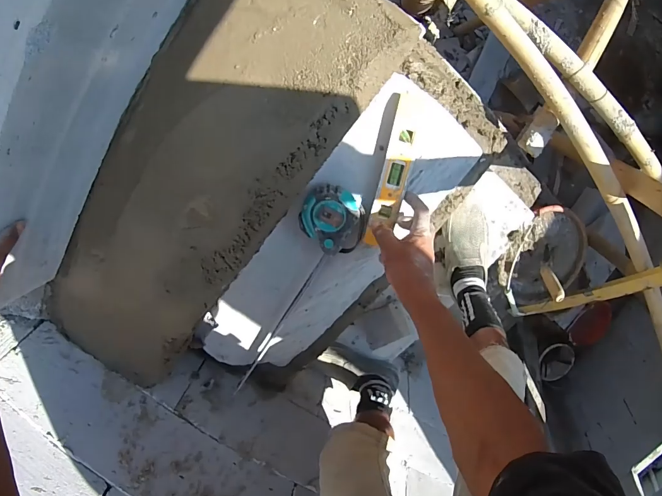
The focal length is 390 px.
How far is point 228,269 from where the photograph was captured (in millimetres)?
496

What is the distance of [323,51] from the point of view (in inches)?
15.07

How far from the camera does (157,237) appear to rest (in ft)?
1.612

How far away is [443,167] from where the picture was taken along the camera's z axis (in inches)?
22.41

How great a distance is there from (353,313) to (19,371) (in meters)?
0.635

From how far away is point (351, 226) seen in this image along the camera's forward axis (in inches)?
21.67

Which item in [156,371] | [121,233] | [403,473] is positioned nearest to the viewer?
[121,233]

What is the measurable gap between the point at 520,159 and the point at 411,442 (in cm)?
85.5

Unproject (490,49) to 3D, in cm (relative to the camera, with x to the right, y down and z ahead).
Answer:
(102.2, -117.6, 200.1)

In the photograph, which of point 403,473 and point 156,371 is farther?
point 403,473

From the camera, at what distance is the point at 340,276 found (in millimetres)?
633

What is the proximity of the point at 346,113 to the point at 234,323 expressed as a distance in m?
0.433

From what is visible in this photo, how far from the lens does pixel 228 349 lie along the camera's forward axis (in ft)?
2.278

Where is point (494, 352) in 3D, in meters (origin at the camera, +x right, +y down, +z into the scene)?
(0.276, 0.170, 0.586)

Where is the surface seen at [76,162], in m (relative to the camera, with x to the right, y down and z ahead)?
(-0.315, -0.109, 0.401)

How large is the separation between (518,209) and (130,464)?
912 mm

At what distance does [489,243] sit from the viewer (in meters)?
0.822

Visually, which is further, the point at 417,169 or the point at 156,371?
the point at 156,371

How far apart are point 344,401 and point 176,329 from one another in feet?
1.889

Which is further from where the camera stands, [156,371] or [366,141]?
[156,371]

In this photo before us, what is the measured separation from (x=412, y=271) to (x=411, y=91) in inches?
9.78

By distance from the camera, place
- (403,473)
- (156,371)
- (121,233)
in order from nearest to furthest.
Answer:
(121,233) < (156,371) < (403,473)

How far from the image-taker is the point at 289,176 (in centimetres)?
44.3
